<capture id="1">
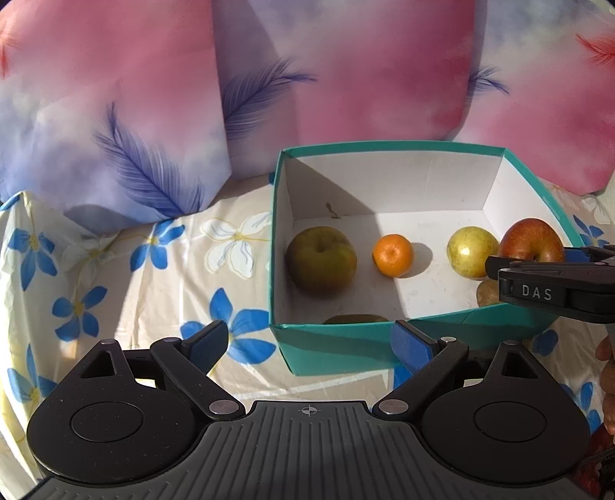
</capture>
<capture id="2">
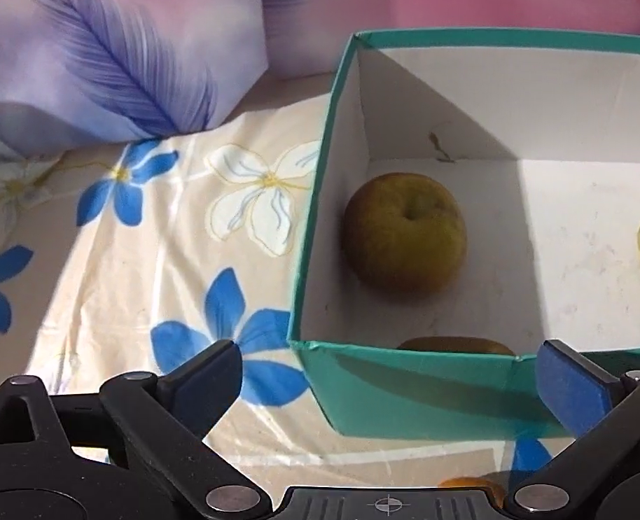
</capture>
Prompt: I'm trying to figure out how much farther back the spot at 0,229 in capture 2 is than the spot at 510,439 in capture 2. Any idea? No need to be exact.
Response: The spot at 0,229 in capture 2 is 152 millimeters farther back.

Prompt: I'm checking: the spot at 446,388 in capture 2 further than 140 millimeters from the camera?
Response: Yes

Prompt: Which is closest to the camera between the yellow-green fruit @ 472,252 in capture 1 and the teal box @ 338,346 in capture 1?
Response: The teal box sits closer.

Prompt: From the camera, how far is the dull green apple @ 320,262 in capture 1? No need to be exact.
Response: Looks like 258 millimeters.

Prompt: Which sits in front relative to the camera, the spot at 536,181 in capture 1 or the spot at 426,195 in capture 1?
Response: The nearer one is the spot at 536,181 in capture 1.

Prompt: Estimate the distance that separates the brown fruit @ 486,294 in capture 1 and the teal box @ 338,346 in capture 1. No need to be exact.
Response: roughly 178 millimeters

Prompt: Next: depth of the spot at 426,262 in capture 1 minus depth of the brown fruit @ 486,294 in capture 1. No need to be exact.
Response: Approximately 60 millimeters.

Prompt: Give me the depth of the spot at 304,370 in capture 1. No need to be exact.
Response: The spot at 304,370 in capture 1 sits about 227 millimeters away.

